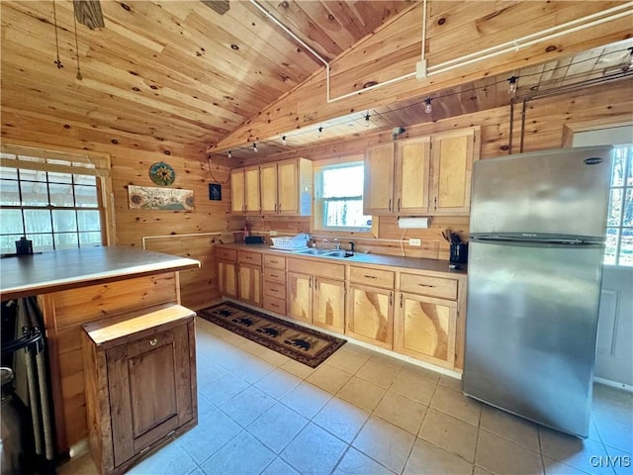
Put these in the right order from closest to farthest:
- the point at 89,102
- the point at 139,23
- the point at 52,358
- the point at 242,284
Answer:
the point at 52,358, the point at 139,23, the point at 89,102, the point at 242,284

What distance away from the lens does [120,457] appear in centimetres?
135

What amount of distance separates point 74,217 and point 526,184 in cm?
429

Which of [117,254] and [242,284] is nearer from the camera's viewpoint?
[117,254]

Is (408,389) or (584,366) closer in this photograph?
(584,366)

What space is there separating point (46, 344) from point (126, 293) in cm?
41

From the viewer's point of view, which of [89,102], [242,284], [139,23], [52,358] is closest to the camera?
[52,358]

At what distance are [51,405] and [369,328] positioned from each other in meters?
2.36

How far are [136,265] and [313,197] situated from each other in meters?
2.47

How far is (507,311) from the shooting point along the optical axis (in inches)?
69.3

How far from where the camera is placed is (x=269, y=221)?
420 cm

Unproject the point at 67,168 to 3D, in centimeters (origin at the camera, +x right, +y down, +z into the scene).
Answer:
(-268, -74, 269)

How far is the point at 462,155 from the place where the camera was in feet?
7.48

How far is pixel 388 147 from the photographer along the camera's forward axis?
2.68m

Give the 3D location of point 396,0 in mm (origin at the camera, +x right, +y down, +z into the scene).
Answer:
(608, -1810, 1911)

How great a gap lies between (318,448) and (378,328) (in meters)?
1.24

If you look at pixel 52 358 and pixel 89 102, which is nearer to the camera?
pixel 52 358

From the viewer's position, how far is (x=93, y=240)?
2.99 metres

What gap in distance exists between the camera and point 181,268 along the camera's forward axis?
1.58 metres

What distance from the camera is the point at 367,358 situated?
252 centimetres

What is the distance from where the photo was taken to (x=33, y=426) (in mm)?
1312

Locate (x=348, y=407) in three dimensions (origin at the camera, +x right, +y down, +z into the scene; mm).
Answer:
(243, 1282, 1891)

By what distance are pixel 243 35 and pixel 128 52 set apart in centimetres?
97
